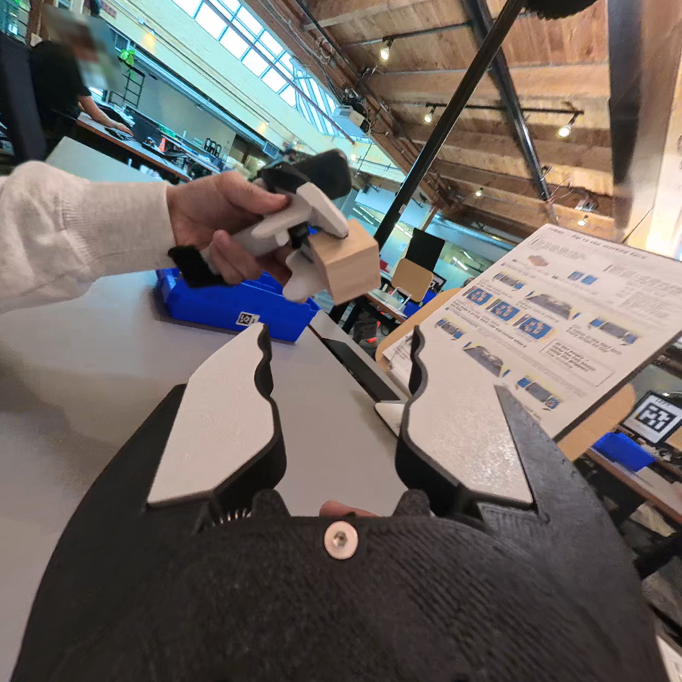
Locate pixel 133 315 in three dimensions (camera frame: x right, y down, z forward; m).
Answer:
(-0.321, -0.039, 0.441)

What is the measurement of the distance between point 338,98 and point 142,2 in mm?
3210

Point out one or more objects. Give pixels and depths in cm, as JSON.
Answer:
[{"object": "blue bin", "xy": [228, 306], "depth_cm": 52.5}, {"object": "cube", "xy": [348, 264], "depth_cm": 18.9}, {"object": "instruction board", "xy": [553, 313], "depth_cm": 47.3}]

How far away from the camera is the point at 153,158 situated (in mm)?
2375

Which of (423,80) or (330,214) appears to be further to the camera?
(423,80)

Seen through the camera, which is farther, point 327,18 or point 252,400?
point 327,18

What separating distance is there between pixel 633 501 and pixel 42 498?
6.453 ft

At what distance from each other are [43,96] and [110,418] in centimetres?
333.8

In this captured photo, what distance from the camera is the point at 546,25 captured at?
8.562 feet

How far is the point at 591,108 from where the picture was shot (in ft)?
10.25

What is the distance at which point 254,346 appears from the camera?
108mm

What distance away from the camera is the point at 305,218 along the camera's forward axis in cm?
20.1

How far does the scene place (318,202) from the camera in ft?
0.65

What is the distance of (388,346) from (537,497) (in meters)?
0.52

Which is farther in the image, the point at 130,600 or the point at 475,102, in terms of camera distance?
the point at 475,102

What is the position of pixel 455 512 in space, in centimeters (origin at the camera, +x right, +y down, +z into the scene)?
(2.6, 3.9, 6.5)

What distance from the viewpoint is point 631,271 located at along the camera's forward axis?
464 mm

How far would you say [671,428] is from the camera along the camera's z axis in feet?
6.02
